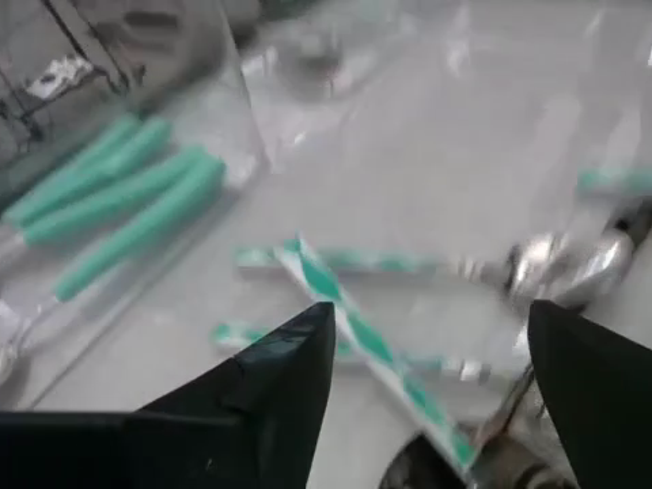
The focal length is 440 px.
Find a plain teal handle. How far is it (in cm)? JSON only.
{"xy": [198, 185], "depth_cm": 25.5}
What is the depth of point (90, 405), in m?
0.184
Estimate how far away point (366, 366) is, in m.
0.174
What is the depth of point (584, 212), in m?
0.213
